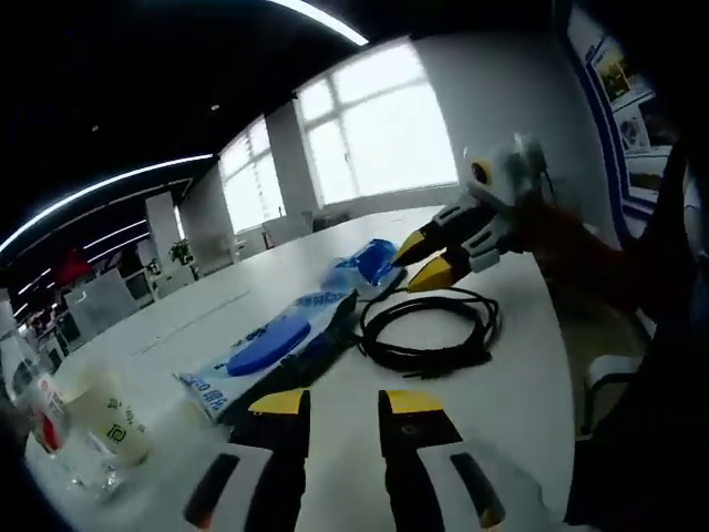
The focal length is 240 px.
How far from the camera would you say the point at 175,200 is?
4.767 meters

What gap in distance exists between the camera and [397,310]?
0.277m

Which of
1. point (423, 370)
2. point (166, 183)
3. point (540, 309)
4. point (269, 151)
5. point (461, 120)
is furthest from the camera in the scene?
point (166, 183)

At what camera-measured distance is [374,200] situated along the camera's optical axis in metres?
2.497

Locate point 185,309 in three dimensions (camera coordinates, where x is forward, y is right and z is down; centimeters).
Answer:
(50.7, -44.0, 7.3)

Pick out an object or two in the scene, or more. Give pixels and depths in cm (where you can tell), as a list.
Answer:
- clear water bottle [39,405]
- white table [521,366]: 14.1 cm
- blue pouch [366,264]: 34.2 cm
- paper cup [111,416]
- coiled black cable [427,326]

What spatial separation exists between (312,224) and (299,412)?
2387mm

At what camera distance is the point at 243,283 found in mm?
612

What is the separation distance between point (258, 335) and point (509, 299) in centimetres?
30.8

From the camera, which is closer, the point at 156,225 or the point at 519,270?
the point at 519,270

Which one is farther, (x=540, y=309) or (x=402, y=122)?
(x=402, y=122)

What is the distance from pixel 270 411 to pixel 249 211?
14.370 ft

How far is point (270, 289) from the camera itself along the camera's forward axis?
490 millimetres

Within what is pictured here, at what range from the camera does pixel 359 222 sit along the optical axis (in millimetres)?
1455

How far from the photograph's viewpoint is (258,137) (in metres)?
3.106

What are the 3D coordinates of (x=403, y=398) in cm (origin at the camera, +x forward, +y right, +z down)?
(9.6, 2.4, 5.3)

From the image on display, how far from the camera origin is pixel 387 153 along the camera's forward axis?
2231 mm

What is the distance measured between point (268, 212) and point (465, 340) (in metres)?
3.886
